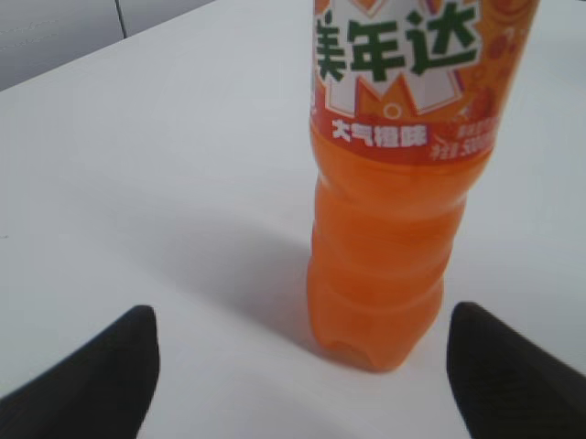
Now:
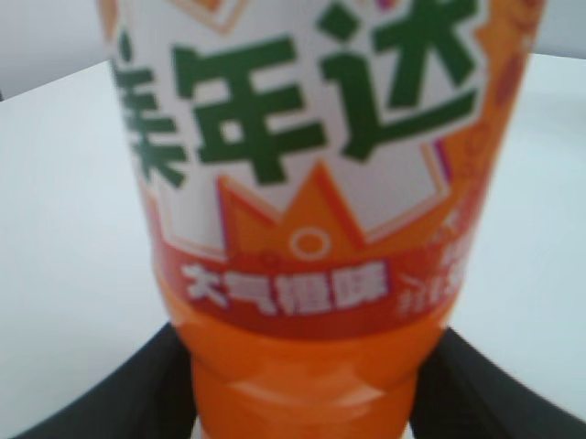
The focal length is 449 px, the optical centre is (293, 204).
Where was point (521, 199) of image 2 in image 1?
[540, 143]
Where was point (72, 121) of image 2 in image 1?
[180, 57]
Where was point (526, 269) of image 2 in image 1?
[526, 194]
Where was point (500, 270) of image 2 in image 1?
[504, 193]
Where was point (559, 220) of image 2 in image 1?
[568, 162]
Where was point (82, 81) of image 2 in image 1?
[185, 23]
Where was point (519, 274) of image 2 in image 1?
[519, 198]
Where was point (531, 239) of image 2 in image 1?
[538, 173]
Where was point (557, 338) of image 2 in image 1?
[533, 242]
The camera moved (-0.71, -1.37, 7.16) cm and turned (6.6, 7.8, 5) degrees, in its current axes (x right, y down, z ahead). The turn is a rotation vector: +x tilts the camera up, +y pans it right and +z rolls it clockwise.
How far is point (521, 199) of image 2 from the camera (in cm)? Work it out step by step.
Same point in image 1: (540, 143)
Lens distortion: small
With the camera's turn undone = (540, 143) rotated by (-6.6, -7.8, -5) degrees = (460, 180)
Shift in x = 460 - 521 = -61 px
Pixels from centre = 460 - 293 = 167 px
Depth = (focal length · move right - pixels from centre · move ahead) / shift = (449 · (-0.71) - 167 · 7.16) / (-61) = (-318.79 - 1195.72) / (-61) = -1514.51 / (-61) = 24.8 cm
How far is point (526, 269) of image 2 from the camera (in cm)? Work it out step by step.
Same point in image 1: (526, 194)
Lens distortion: small
With the camera's turn undone = (526, 194) rotated by (-6.6, -7.8, -5) degrees = (454, 228)
Shift in x = 454 - 526 = -72 px
Pixels from centre = 454 - 293 = 161 px
Depth = (focal length · move right - pixels from centre · move ahead) / shift = (449 · (-0.71) - 161 · 7.16) / (-72) = (-318.79 - 1152.76) / (-72) = -1471.55 / (-72) = 20.4 cm
